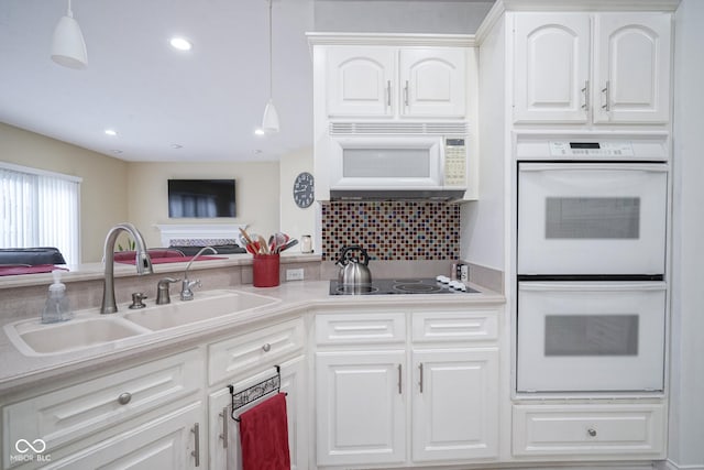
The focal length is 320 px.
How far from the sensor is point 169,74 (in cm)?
296

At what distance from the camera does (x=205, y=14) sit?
2139 mm

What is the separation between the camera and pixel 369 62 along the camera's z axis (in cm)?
180

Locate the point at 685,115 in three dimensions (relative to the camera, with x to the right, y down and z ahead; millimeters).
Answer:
(1564, -562, 1496)

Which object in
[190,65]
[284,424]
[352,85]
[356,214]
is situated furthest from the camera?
[190,65]

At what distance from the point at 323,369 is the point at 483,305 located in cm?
83

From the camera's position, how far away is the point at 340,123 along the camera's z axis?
5.85 ft

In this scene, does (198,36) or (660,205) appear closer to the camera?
(660,205)

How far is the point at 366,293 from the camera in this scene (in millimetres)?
1667

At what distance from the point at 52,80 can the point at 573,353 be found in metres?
4.75

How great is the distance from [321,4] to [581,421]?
2.80 m

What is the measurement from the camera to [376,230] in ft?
7.04

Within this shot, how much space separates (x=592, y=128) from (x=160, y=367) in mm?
2066

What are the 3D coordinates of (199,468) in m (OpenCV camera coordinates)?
(-0.53, 0.81, 1.11)

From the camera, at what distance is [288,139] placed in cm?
518

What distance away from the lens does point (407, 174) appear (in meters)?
1.81

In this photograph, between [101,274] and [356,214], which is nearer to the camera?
[101,274]

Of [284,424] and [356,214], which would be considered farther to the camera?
[356,214]

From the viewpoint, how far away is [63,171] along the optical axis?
532cm

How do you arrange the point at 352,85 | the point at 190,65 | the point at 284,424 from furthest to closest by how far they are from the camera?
the point at 190,65, the point at 352,85, the point at 284,424

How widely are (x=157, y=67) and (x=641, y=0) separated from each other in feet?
11.1

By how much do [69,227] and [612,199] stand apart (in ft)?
24.0

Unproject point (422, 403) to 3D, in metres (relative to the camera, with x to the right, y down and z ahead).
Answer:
(0.34, 0.81, 1.54)
